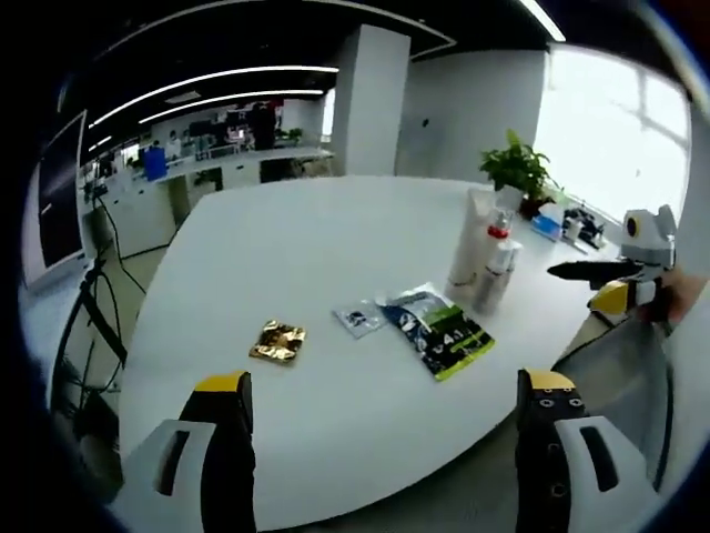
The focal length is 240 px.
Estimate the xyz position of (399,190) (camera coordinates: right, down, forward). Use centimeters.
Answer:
(9.7, -37.1, 100.1)

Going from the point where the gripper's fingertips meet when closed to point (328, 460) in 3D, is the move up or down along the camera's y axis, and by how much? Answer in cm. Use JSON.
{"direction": "down", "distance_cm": 12.6}

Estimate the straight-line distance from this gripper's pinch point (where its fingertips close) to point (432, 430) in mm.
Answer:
151

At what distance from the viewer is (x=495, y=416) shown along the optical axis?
21.2cm

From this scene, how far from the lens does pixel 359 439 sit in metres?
0.19

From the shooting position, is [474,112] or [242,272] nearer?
[242,272]

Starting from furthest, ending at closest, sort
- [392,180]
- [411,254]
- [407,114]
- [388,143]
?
[407,114] → [388,143] → [392,180] → [411,254]

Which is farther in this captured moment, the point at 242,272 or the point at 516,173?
the point at 516,173

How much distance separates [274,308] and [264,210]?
463mm

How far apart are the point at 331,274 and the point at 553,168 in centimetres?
247.4

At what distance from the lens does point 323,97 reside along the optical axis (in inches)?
155.25

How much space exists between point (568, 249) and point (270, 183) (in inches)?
52.60

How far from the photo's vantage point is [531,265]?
541 mm

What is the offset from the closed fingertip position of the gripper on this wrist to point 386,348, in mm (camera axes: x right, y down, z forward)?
(13, 46, 171)

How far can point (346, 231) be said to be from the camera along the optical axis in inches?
22.57

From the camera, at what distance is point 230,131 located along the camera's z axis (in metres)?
3.16

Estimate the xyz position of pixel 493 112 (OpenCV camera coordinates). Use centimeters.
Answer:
(132.5, -185.6, 200.2)

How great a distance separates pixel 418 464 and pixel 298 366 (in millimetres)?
175

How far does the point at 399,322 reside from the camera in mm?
332

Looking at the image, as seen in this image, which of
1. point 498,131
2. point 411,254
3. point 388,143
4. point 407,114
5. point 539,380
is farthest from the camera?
point 407,114

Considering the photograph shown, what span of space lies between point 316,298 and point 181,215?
9.583ft

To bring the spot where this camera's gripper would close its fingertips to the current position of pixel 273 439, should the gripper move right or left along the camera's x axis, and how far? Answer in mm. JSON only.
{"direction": "left", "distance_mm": 102}

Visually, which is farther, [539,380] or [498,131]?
[498,131]

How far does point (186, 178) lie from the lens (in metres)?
2.36

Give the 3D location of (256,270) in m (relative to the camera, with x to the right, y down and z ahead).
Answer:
(-0.229, -0.007, 0.403)

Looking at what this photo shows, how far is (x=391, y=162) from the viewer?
9.461ft

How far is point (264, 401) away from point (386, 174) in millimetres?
3136
